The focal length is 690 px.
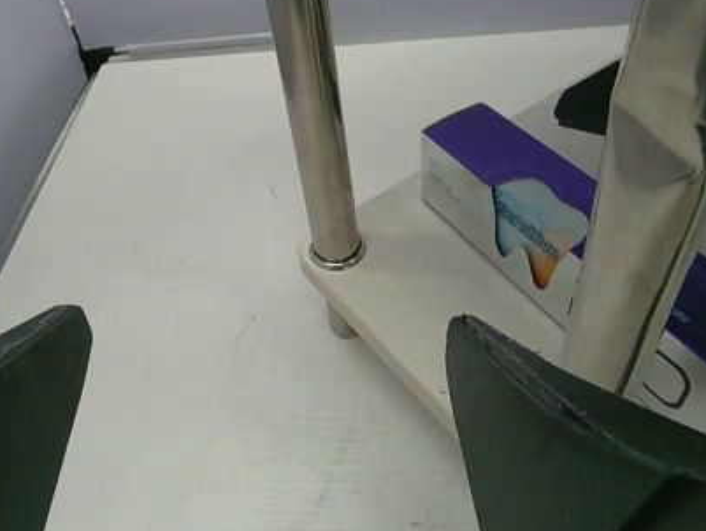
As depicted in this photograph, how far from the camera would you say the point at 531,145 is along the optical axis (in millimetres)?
342

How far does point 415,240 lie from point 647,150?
0.219 meters

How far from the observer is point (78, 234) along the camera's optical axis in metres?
0.495

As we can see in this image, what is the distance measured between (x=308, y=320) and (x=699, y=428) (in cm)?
22.4

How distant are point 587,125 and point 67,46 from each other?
1.764 ft

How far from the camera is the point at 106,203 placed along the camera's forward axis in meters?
0.516

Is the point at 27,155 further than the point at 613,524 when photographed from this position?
Yes

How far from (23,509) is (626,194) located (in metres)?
0.141

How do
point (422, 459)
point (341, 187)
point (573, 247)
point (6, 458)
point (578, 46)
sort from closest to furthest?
1. point (6, 458)
2. point (573, 247)
3. point (341, 187)
4. point (422, 459)
5. point (578, 46)

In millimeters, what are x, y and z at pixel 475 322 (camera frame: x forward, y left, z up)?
(141, -24, -11)

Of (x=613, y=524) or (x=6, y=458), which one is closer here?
(x=613, y=524)

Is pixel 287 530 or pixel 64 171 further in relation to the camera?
pixel 64 171

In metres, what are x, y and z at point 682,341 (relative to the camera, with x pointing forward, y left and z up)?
(0.265, -0.120, -0.028)

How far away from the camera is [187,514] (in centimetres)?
35.0

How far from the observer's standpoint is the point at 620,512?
0.080 meters

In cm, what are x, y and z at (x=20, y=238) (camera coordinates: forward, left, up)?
(49.9, 25.1, 2.0)

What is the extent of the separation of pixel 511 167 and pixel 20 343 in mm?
264

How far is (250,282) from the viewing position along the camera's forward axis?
0.451m

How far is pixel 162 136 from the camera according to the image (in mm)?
565

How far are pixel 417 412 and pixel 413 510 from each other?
0.054 meters

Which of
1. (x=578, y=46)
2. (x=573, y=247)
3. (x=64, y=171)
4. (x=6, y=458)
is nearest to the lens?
(x=6, y=458)

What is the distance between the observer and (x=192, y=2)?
0.630 metres

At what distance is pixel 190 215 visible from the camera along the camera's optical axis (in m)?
0.499
